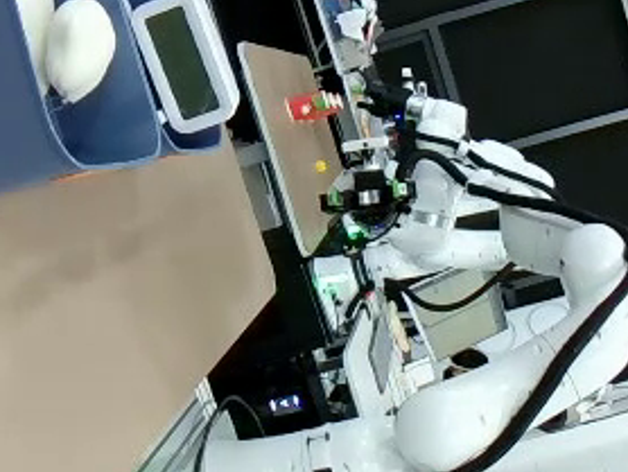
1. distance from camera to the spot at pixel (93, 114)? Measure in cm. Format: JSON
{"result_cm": 67.5}
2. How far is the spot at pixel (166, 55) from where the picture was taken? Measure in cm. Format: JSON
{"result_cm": 81.4}
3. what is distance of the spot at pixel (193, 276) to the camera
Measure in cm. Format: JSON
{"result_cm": 93.0}
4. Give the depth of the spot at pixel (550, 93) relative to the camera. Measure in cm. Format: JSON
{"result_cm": 420.3}
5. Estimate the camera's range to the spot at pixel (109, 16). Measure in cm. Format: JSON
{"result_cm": 65.6}
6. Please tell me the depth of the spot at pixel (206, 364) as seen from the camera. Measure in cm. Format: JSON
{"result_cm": 89.2}
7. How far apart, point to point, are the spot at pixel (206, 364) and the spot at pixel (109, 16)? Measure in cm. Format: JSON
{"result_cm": 40.5}
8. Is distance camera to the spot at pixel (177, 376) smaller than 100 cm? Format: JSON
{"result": true}
